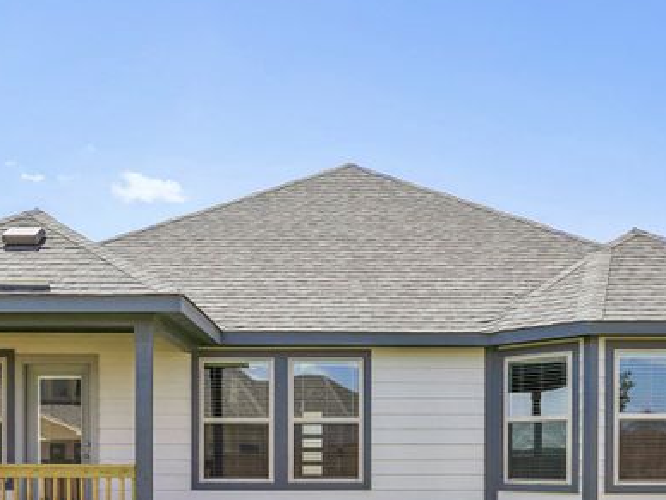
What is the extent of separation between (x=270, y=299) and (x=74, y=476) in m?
3.87

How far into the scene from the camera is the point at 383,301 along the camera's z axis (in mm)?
11082

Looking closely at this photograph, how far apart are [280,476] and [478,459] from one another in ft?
8.27

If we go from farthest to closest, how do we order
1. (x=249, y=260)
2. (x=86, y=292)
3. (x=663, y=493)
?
(x=249, y=260), (x=663, y=493), (x=86, y=292)

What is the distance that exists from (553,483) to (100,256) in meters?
5.86

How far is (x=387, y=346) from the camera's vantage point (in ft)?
34.4

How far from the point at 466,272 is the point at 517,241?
122cm

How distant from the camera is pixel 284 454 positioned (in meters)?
10.4

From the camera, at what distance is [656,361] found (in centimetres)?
958

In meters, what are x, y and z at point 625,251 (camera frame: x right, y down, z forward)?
(3.93, 0.04, 11.06)

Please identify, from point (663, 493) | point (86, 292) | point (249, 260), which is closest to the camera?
point (86, 292)

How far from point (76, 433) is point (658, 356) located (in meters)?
7.18

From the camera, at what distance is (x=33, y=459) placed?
33.7ft

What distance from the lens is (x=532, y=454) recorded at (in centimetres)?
1009

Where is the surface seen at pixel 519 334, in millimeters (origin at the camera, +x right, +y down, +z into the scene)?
(2282, 1037, 10053)

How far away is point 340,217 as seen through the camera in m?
13.0

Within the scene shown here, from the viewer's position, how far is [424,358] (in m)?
10.6

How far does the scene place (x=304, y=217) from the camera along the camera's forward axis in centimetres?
1302

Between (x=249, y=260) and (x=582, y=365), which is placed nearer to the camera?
(x=582, y=365)

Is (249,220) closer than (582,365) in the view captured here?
No

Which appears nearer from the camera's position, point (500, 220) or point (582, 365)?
point (582, 365)

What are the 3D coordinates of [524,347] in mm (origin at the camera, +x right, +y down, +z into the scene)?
(2408, 1237, 10312)

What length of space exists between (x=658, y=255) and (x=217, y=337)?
585 centimetres
